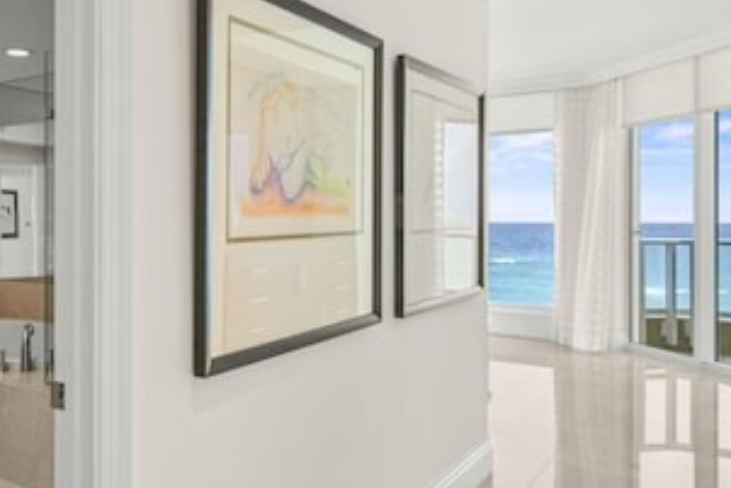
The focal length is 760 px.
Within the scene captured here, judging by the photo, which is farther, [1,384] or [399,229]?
[1,384]

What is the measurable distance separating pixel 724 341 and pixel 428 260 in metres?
4.44

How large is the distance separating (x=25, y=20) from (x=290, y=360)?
266 centimetres

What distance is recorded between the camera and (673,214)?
707cm

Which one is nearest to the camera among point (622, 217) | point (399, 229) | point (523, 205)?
point (399, 229)

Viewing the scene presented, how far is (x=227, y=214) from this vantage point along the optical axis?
5.98 ft

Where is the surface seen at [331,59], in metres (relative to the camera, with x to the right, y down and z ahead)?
(-0.11, -0.56, 2.31)

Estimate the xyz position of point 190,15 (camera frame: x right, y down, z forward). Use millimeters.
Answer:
(-411, -534, 1718)

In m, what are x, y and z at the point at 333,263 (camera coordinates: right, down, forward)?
(-0.11, 0.06, 2.34)

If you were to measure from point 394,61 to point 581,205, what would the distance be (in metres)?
5.28

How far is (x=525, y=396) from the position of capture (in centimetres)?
568

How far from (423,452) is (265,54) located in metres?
1.83

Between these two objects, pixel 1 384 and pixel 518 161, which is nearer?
pixel 1 384

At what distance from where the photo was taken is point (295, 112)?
6.93 feet

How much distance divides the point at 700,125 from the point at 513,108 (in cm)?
218

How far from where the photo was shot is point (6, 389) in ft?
11.6

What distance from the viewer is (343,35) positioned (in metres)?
2.37

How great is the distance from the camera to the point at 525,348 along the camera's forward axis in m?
7.74

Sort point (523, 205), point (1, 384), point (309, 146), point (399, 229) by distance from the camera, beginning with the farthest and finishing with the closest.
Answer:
point (523, 205)
point (1, 384)
point (399, 229)
point (309, 146)

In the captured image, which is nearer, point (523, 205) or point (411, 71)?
point (411, 71)

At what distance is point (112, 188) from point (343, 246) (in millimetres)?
1045

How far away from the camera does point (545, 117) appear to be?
331 inches

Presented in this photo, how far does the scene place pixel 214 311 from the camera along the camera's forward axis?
1.77m
